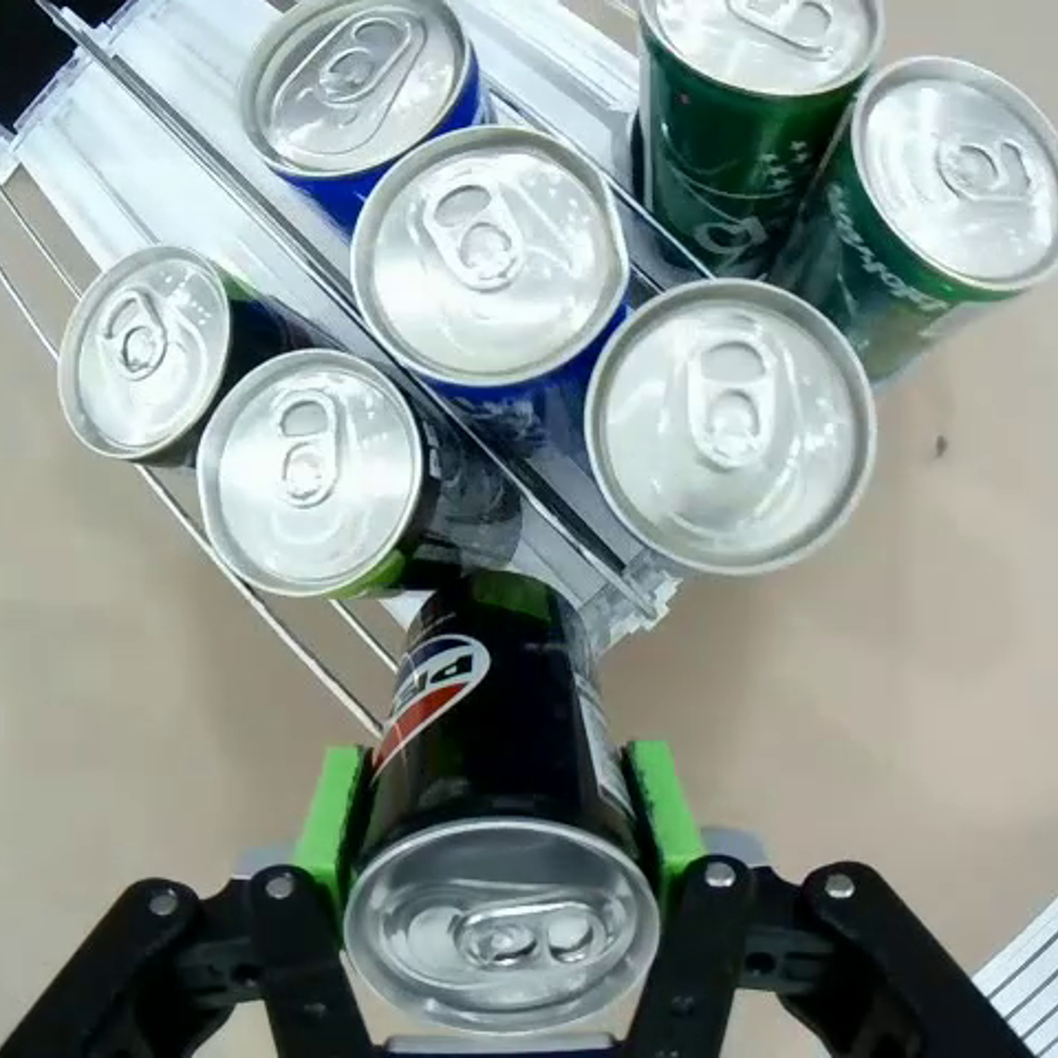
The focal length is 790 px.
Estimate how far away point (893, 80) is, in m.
0.127
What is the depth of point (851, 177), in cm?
13.3
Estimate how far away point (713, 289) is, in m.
0.133
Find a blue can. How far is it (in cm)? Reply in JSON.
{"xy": [490, 265], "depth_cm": 14.0}
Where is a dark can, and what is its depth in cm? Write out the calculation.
Location: (338, 494)
Opposite edges: (360, 360), (360, 596)
Span in pixels = 596 - 360 = 236 px
Real span ≈ 4.9 cm
Depth = focal length · real span / span in pixels = 790 · 4.9 / 236 = 16.4 cm
